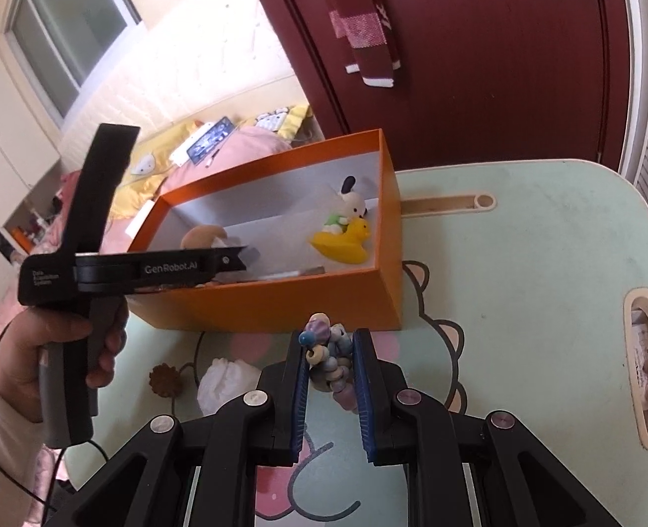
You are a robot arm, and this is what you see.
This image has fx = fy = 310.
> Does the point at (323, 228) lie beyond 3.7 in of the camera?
Yes
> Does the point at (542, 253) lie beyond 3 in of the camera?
Yes
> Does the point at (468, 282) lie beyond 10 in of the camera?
No
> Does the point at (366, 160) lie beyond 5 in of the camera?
Yes
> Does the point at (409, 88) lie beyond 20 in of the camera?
Yes
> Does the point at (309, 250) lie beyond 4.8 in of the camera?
Yes
